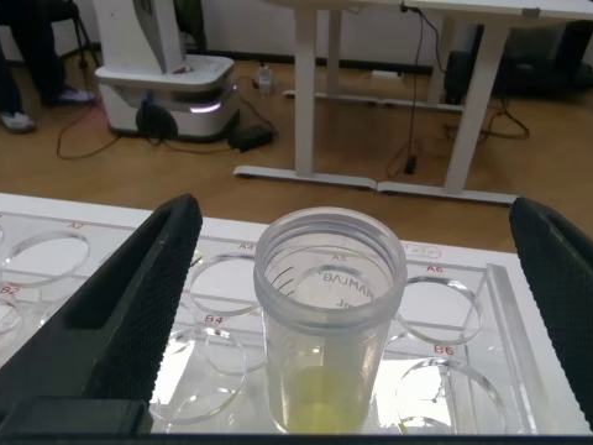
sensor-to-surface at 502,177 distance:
6 feet
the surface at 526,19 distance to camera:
4 feet
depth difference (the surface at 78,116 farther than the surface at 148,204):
2 feet
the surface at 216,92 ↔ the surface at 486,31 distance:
4 feet
